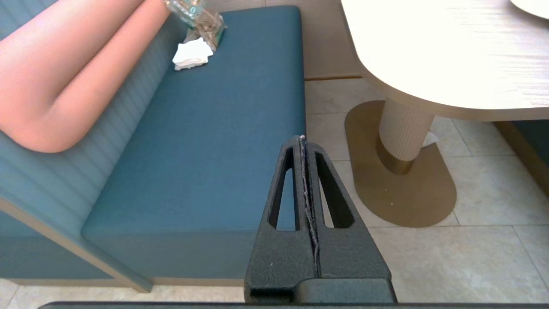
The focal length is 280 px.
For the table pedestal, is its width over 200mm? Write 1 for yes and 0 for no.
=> 1
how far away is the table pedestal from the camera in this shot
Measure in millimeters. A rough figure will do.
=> 1060
